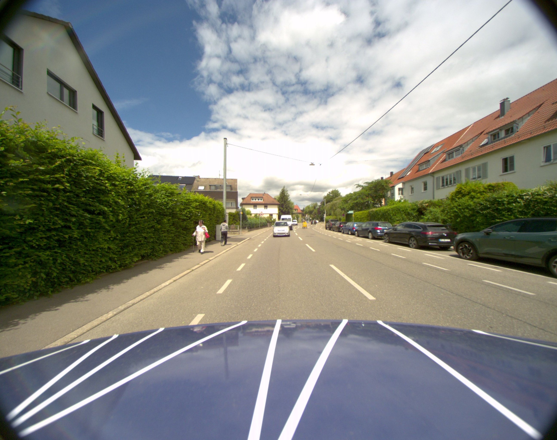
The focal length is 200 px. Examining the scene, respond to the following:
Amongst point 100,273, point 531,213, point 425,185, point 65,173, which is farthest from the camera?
point 425,185

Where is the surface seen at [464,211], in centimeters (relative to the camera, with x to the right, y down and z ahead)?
(1097, -63, 1161)

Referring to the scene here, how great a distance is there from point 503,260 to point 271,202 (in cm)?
5800

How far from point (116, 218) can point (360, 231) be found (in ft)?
56.2

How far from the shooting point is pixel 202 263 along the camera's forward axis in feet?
25.8

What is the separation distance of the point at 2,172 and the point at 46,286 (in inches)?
91.3

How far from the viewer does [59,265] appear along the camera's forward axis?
3.92 meters

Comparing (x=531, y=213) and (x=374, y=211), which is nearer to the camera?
(x=531, y=213)

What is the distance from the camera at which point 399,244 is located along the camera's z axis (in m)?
13.2

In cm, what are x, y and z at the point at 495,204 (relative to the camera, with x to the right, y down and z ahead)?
(1089, -90, 988)

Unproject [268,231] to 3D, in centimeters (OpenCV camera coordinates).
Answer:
(-168, 146, 2983)

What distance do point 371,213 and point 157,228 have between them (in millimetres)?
24064

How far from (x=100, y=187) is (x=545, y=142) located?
2642 cm

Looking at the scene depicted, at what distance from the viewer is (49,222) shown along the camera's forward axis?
3823mm

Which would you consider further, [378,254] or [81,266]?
[378,254]

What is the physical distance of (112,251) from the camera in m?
5.54

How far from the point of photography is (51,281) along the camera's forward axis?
13.1 feet

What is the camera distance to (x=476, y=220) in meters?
11.0

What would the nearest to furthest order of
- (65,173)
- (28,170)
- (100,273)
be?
(28,170), (65,173), (100,273)

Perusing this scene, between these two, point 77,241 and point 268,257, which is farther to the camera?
point 268,257

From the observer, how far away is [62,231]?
4.03m

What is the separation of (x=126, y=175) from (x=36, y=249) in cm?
318

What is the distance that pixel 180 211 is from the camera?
9916 millimetres
